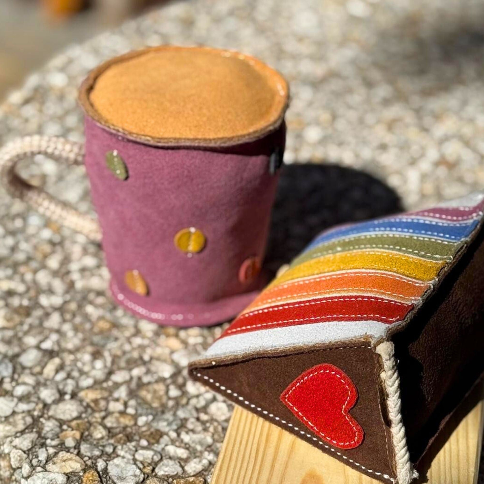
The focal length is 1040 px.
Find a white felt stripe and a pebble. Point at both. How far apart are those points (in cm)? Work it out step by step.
White felt stripe: pixel (293, 336), depth: about 46.4 cm
Pebble: pixel (65, 463), depth: about 49.4 cm
Offset across the image: about 12.4 cm
Depth offset = 49.4 - 46.4 = 3.0 cm
Total distance = sqrt(offset across the image^2 + depth offset^2) = sqrt(12.4^2 + 3.0^2) = 12.8 cm
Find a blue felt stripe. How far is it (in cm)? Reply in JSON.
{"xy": [400, 228], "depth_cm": 51.7}
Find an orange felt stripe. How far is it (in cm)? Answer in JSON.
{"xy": [344, 287], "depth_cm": 47.9}
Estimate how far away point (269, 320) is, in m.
0.488
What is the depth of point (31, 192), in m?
0.573
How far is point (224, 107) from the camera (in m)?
0.492
